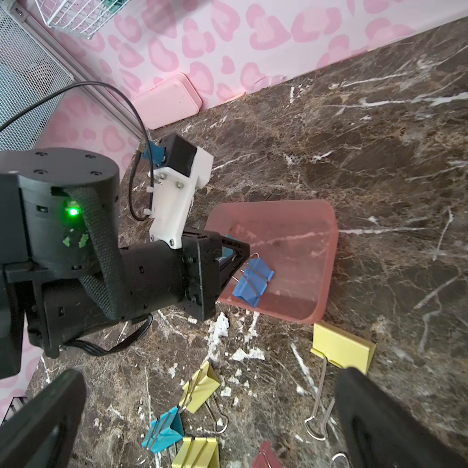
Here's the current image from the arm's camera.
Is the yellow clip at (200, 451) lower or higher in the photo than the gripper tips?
The yellow clip at (200, 451) is lower in the photo.
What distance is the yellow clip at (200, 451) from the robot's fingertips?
Looks like 26.5 cm.
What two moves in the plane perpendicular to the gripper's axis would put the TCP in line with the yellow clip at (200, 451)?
It's 0.8 cm left and 24.5 cm down in the gripper's frame.
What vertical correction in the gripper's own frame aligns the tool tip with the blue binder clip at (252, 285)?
Move the gripper 11.1 cm down.
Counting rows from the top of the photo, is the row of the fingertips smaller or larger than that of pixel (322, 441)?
The row number is smaller for the fingertips.
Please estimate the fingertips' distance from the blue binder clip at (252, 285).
I'd put it at 23.9 cm.
